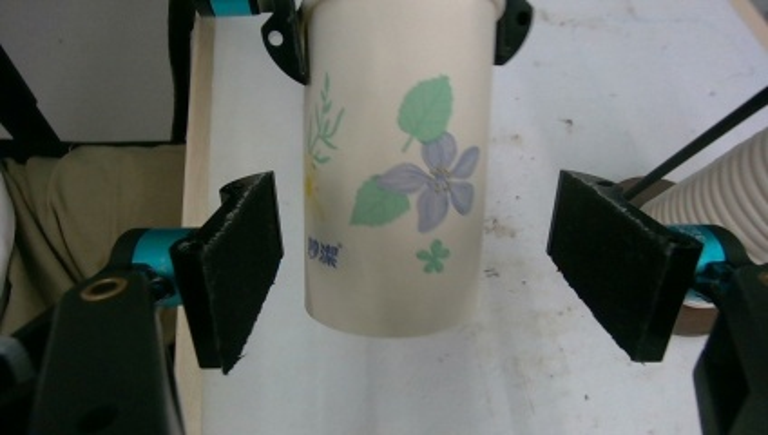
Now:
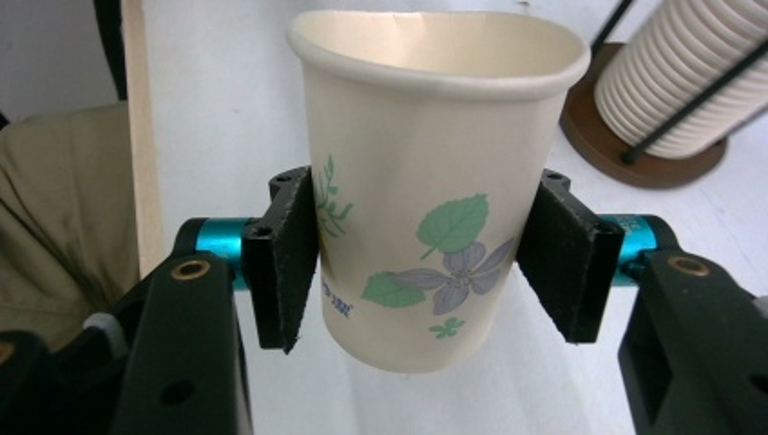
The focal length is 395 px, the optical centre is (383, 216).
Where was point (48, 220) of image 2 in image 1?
[86, 262]
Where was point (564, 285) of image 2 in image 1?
on the gripper
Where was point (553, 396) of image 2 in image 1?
out of view
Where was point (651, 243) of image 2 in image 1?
on the gripper
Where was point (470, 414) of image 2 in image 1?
out of view
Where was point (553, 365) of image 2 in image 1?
out of view
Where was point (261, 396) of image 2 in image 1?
out of view
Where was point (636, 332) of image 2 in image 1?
on the gripper
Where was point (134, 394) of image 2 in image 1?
on the gripper
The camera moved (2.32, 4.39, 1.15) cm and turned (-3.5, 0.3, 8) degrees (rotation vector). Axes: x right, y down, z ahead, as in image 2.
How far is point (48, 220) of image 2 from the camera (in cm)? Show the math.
Same point in image 1: (86, 262)
Lens distortion: small
With the camera's turn undone = (86, 262) rotated by (3.5, -0.3, -8) degrees = (93, 279)
Disparity in y = 279 - 220 = 59 px
Pixels from centre = 279 - 216 = 63 px
Depth = (focal length * move down - pixels from centre * move ahead) / disparity = (395 * 4.39 - 63 * 1.15) / 59 = (1734.05 - 72.45) / 59 = 1661.6 / 59 = 28.2 cm
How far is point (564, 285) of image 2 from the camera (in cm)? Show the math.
Same point in image 1: it moves with the camera, so can't triangulate
Depth by eye ~ 8.5 cm
